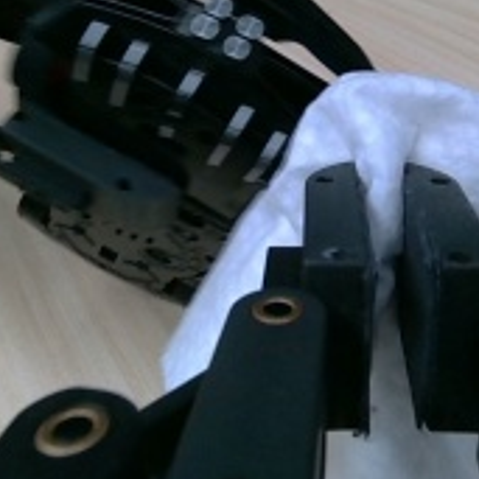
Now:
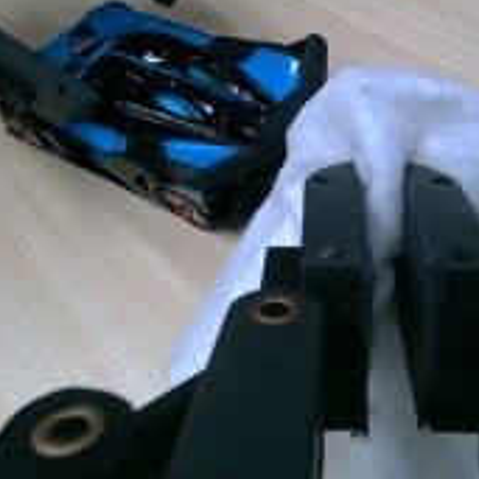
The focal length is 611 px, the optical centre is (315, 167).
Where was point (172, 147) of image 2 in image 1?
hidden
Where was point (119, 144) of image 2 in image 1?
hidden
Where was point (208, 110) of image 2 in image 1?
hidden
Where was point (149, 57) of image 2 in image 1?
hidden
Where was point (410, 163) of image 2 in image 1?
moved
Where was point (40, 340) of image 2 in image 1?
out of view
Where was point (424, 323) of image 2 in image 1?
on the gripper
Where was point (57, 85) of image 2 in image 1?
moved
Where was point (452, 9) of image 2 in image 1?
out of view
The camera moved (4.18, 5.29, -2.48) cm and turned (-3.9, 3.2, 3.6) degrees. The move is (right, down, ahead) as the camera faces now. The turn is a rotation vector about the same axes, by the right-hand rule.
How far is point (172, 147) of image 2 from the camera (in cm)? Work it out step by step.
In image 1: hidden, so can't triangulate
Estimated depth: about 19.5 cm
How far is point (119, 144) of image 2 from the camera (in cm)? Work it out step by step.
In image 1: hidden, so can't triangulate
Estimated depth: about 20.4 cm
